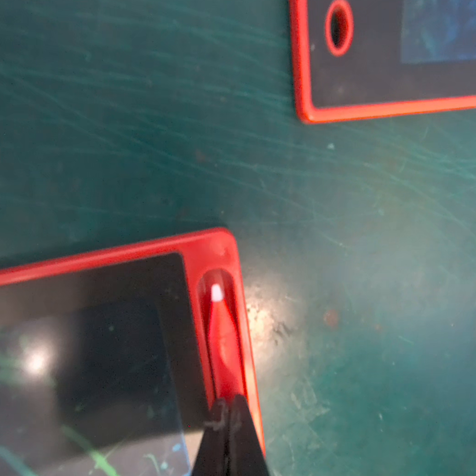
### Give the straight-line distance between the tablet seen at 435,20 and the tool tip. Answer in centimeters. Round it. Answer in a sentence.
The straight-line distance between the gripper tips and the tablet seen at 435,20 is 12 centimeters.

